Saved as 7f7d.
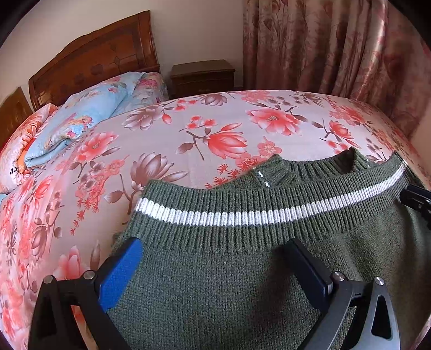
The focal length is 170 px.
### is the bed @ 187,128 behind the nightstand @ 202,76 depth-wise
No.

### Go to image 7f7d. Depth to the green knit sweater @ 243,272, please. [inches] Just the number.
3.8

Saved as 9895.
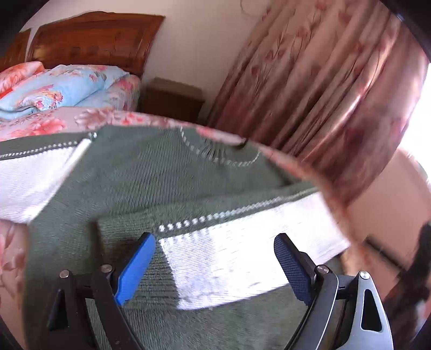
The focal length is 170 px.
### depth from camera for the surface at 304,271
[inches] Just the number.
2.7

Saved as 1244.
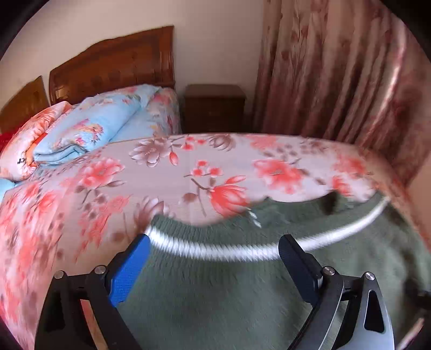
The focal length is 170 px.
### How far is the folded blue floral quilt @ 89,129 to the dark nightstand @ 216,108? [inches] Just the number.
34.7

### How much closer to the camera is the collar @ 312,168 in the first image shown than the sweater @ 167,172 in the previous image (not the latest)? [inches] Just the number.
1.0

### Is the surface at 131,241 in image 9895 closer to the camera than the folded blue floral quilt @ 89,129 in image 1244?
Yes.

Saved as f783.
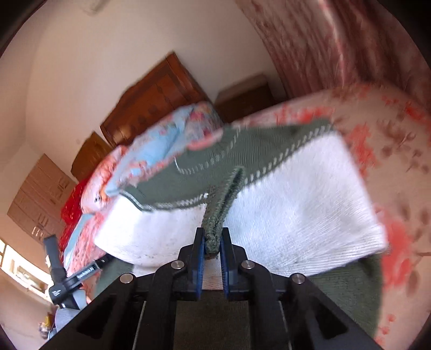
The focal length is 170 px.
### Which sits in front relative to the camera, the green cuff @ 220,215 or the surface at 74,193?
green cuff @ 220,215

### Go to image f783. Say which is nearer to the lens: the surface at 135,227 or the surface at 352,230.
surface at 352,230

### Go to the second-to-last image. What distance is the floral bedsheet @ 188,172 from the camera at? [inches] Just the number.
8.8

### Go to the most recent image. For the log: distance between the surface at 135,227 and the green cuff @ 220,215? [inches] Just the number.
7.2

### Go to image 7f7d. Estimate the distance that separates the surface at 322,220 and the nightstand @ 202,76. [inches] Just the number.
47.7

